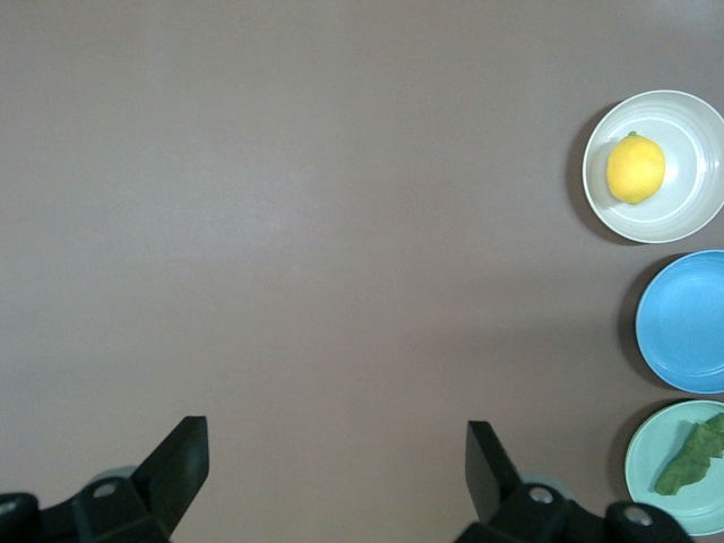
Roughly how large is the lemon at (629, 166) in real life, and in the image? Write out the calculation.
True span ≈ 6.9 cm
Endpoints: (609, 156), (661, 183)
Apparent span = √((661 − 609)² + (183 − 156)²) = 59 px
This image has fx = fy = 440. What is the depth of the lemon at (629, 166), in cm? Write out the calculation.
Distance from the camera = focal length × true span / apparent span = 440 × 6.9 / 59 = 51.5 cm
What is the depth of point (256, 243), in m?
0.618
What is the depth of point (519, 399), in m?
0.628
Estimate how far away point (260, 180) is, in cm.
60.9
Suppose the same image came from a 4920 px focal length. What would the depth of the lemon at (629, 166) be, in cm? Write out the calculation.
Distance from the camera = focal length × true span / apparent span = 4920 × 6.9 / 59 = 575.4 cm
